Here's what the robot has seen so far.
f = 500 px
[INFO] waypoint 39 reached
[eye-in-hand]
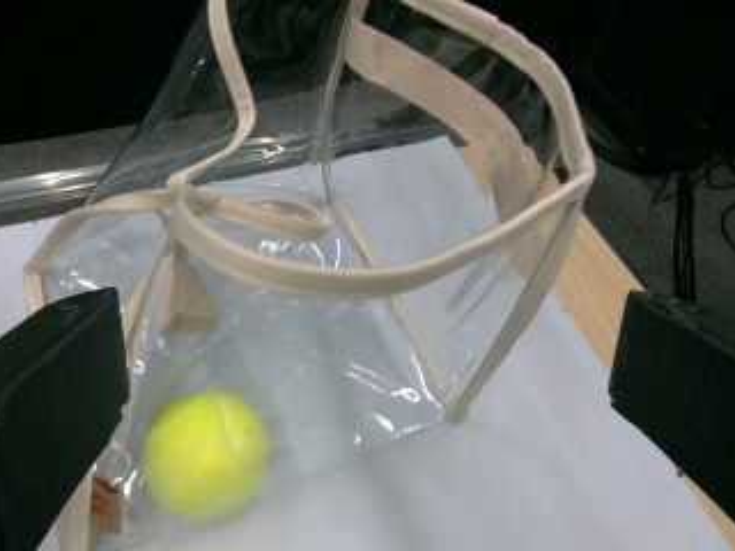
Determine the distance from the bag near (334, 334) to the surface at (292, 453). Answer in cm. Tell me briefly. About 8.9 cm, straight-line.
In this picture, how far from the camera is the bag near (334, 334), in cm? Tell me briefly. 36.0 cm.
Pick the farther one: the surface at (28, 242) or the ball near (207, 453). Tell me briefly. I'd go with the surface at (28, 242).
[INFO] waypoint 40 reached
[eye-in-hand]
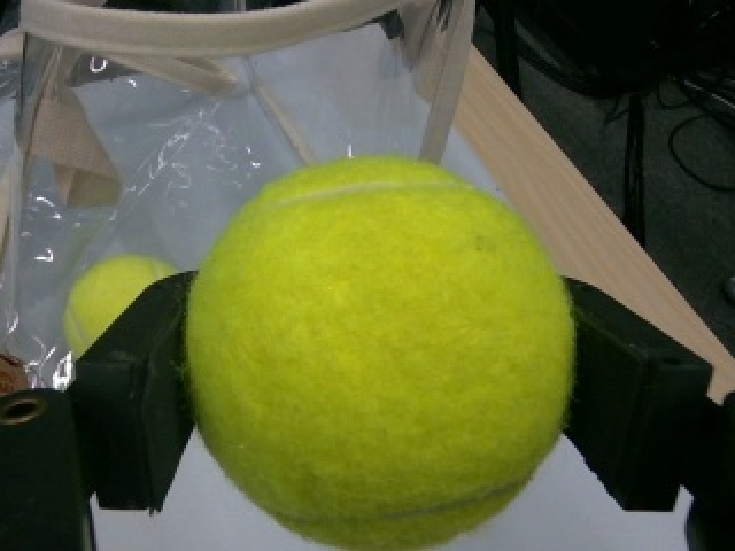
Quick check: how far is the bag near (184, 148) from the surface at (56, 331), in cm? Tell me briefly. ~15.8 cm
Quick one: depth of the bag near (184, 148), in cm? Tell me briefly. It's 35.7 cm away.
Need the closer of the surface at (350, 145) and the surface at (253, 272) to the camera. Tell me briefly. The closer one is the surface at (253, 272).
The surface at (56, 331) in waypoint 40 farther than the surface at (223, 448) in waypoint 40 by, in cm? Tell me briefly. The surface at (56, 331) in waypoint 40 is 20.3 cm farther back.
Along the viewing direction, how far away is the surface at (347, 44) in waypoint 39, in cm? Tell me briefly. About 28.1 cm from the camera.
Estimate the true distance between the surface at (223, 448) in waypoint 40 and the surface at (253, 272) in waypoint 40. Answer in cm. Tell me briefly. Straight line: 2.7 cm.
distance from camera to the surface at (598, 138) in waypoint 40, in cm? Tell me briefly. Its depth is about 140.5 cm.
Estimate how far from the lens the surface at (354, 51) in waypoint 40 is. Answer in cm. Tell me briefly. 43.2 cm, roughly.
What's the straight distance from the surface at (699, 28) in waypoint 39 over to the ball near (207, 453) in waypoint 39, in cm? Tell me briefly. I get 149.3 cm.
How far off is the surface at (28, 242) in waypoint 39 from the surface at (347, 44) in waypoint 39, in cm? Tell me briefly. It's about 27.9 cm.
